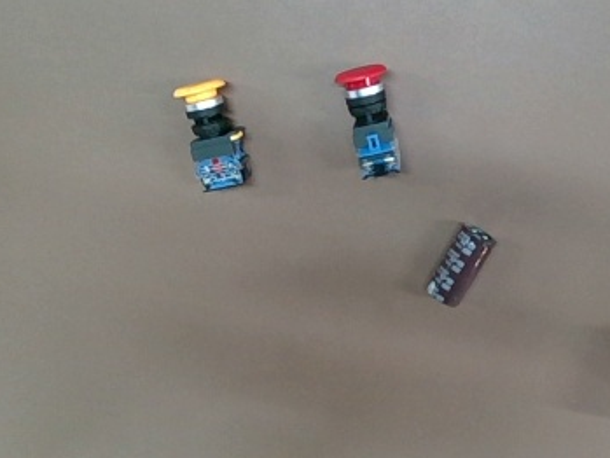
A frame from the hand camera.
In this picture, how far from the camera is point (145, 345)? Use a full sentence.
Point (145, 345) sits 61 cm from the camera.
Say which is more distant from the camera: the orange-yellow-capped button or point (97, 436). Use a full sentence.
Looking at the orange-yellow-capped button and point (97, 436), the one further back is point (97, 436).
